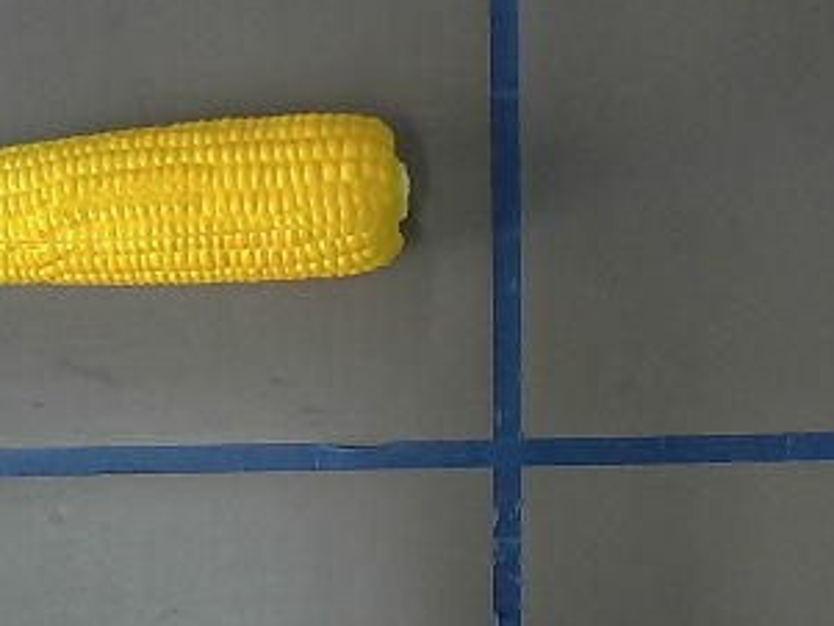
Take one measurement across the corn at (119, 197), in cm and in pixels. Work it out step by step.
Actual size ~ 4.6 cm
Edge pixels: (116, 134), (125, 283)
Apparent size = sqrt((125 - 116)**2 + (283 - 134)**2) = 149 px
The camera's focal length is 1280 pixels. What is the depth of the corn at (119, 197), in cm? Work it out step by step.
Depth = focal length * actual size / apparent size = 1280 * 4.6 / 149 = 39.5 cm
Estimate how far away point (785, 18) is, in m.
0.429
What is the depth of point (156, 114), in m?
0.434
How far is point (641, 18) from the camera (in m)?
0.429
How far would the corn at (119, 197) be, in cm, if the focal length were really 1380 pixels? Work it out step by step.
Depth = focal length * actual size / apparent size = 1380 * 4.6 / 149 = 42.6 cm
